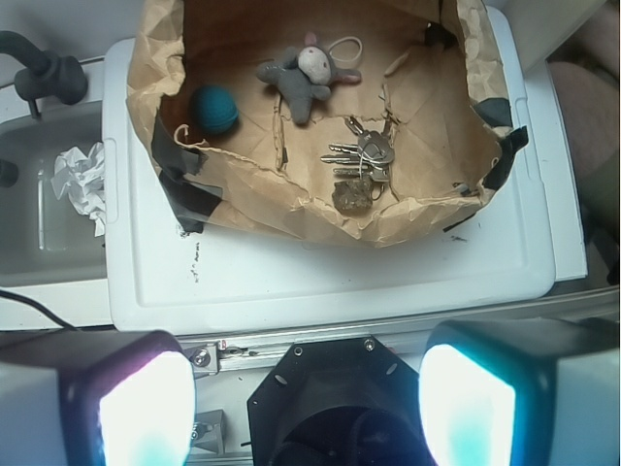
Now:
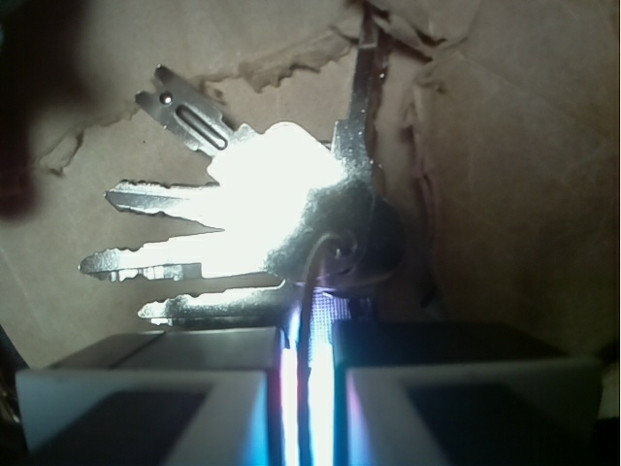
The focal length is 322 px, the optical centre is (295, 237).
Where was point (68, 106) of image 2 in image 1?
[322, 110]
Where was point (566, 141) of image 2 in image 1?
[424, 149]
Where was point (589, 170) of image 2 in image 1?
[429, 156]
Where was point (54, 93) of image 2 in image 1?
[320, 107]
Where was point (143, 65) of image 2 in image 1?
[341, 108]
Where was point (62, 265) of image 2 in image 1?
[308, 141]
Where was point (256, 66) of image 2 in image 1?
[364, 116]
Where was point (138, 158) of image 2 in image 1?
[333, 125]
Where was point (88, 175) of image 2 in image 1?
[321, 125]
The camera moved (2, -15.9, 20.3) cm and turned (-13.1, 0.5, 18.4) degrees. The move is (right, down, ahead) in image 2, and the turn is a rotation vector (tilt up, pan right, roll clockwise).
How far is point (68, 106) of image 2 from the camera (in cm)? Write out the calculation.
In image 1: (322, 110)
Lens distortion: too large to triangulate
Depth by eye ≈ 6.2 cm
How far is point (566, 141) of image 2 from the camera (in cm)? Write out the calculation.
In image 1: (424, 149)
Lens distortion: too large to triangulate
Depth by eye ≈ 6.0 cm
